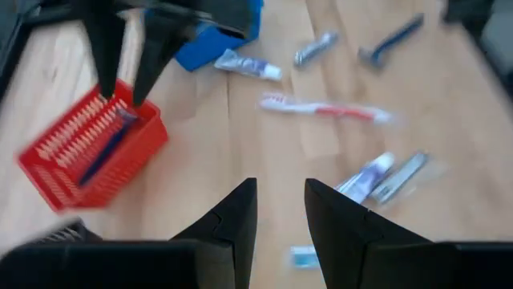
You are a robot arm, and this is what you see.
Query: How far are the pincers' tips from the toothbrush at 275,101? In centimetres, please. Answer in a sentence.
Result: The gap between the jaw tips and the toothbrush at 275,101 is about 24.2 centimeters.
